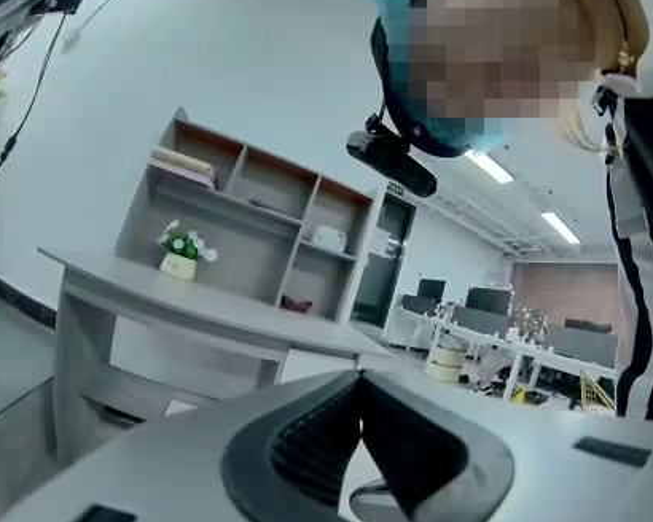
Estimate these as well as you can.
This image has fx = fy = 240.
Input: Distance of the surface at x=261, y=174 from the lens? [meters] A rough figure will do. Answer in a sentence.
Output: The surface at x=261, y=174 appears at a camera distance of 1.0 m.
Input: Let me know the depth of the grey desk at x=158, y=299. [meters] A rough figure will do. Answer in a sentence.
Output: Measured from the camera, the grey desk at x=158, y=299 is 0.5 m away.
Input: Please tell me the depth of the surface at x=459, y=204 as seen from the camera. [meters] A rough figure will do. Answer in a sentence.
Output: The camera sees the surface at x=459, y=204 at a depth of 3.9 m.
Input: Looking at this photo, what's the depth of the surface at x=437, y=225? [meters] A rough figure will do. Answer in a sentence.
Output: The distance from the camera to the surface at x=437, y=225 is 4.4 m.
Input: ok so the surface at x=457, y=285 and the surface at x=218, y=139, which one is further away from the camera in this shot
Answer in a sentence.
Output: Of the surface at x=457, y=285 and the surface at x=218, y=139, the one sitting further away is the surface at x=457, y=285.
